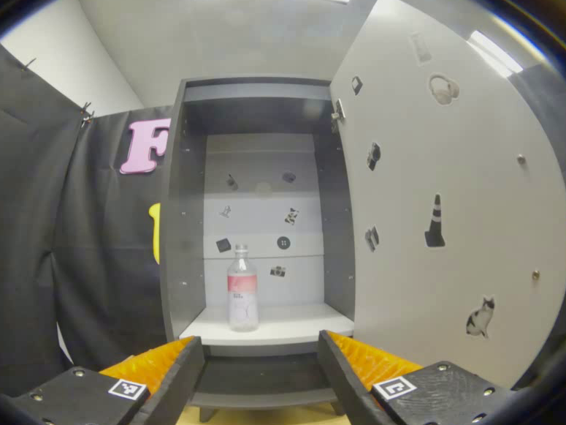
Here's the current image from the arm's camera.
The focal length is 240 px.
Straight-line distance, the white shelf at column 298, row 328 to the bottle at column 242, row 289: 166 mm.
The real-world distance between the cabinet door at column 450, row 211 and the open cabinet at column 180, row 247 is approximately 492 mm.
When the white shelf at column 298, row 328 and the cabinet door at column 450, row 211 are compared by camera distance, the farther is the white shelf.
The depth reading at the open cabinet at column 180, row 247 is 471 mm.
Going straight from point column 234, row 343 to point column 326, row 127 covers 677 mm.
